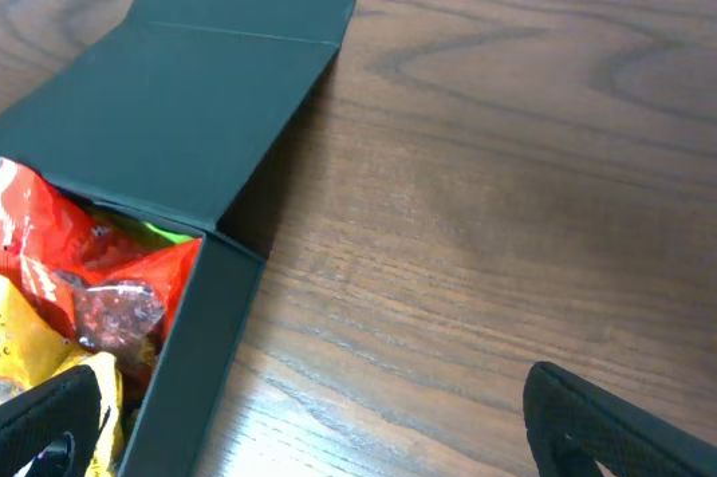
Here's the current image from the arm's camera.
[request] Gripper needs to face the lid. What's the shift across and up/down?
[reply] left: 0.101 metres and up: 0.021 metres
[request] How much farther forward along the approach axis is the lid than the fingertips?
[reply] 0.205 metres
